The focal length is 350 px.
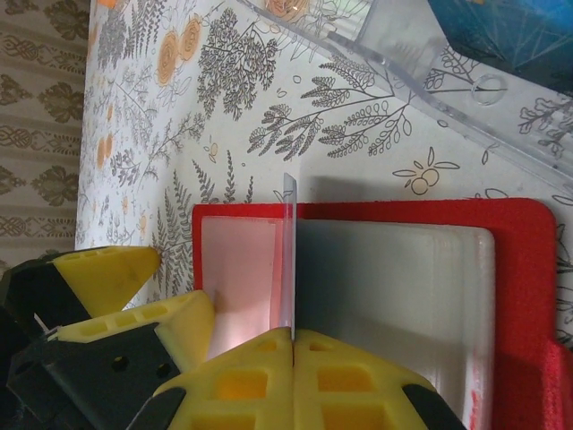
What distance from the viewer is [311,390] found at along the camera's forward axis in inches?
2.45

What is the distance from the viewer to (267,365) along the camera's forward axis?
72 mm

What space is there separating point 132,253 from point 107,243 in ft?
0.52

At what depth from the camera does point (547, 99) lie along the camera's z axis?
0.08 meters

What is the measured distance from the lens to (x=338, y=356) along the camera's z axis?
0.07m

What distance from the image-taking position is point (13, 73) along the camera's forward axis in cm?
54.5

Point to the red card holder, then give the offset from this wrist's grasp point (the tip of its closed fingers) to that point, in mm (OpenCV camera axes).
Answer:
(519, 269), offset (50, -24, -17)

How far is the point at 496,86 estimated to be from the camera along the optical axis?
8.4 cm

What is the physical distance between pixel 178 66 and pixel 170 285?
152 mm

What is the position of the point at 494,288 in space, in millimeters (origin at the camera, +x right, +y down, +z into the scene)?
(48, 17, 80)

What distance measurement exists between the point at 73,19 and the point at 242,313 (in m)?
0.68

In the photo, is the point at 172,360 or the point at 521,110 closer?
the point at 521,110

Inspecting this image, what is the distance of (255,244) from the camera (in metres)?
0.15

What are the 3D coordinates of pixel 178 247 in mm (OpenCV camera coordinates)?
(-72, 21, 227)

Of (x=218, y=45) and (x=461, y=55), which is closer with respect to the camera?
(x=461, y=55)

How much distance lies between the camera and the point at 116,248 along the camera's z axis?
243 mm

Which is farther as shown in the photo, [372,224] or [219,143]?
[219,143]

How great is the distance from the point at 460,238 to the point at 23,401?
0.14m
